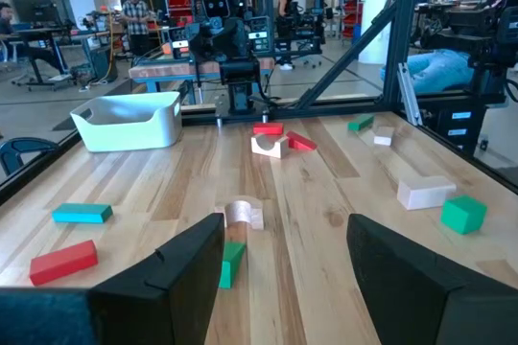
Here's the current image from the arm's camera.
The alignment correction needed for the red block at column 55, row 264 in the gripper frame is twenty-three centimetres left and fourteen centimetres down.
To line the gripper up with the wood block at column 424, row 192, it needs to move nineteen centimetres right.
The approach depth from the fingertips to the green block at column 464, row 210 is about twenty-one centimetres.
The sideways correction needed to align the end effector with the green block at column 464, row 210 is twenty-one centimetres right.
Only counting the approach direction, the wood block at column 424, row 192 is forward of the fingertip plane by twenty-six centimetres.
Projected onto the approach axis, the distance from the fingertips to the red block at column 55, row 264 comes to seventeen centimetres.
